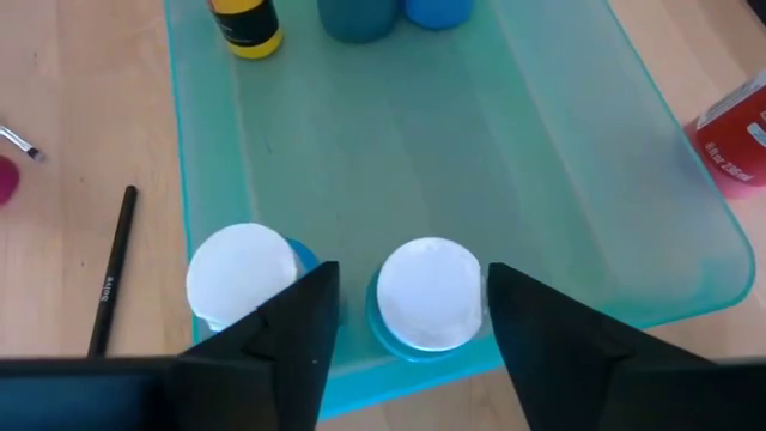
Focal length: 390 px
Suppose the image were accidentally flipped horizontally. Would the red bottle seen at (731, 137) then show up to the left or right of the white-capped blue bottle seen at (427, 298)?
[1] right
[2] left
[2]
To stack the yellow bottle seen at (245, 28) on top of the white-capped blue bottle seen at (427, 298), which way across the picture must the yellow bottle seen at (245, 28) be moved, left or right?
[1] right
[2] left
[1]
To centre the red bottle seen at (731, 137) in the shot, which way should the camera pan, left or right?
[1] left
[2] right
[2]
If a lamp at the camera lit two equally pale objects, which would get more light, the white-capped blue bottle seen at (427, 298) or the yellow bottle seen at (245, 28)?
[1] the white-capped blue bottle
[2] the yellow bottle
[1]
